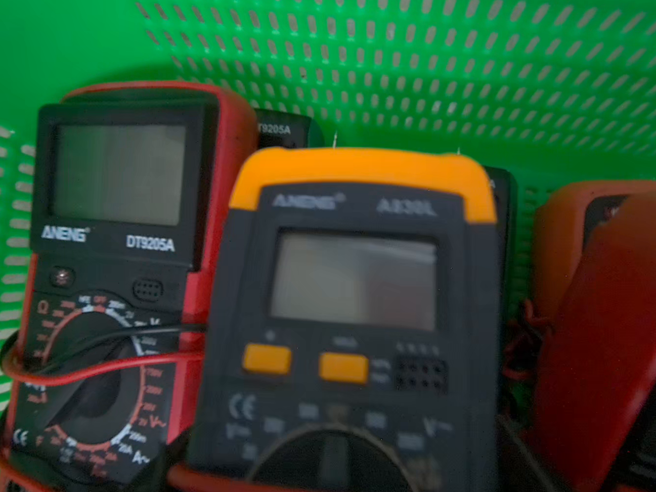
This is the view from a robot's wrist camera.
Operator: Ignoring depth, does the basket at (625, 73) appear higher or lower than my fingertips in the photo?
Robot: Higher.
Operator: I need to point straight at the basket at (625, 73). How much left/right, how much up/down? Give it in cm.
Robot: right 10.4, up 9.1
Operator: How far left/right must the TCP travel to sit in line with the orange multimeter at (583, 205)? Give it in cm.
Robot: right 9.8
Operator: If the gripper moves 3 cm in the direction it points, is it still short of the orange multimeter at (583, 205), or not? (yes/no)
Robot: Yes.
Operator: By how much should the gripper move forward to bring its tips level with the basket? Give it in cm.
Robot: 7.8
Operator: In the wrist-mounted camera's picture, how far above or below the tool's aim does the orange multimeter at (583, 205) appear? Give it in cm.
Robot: up 4.5
